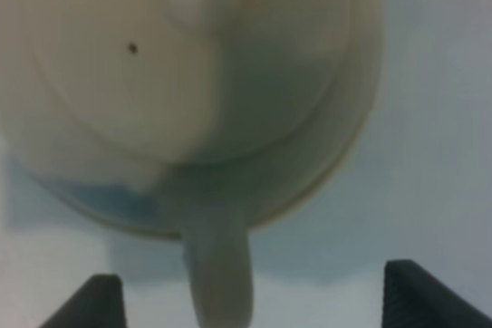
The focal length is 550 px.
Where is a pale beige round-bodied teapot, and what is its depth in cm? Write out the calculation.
Position in the image: (179, 82)
Endpoints: (7, 137), (353, 137)
Size in pixels = 353 - 7 = 346 px
True size ~ 10.6 cm
Depth = focal length * true size / size in pixels = 550 * 10.6 / 346 = 16.8 cm
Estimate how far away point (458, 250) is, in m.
0.190
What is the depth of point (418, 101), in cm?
18.4
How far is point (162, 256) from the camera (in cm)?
17.5
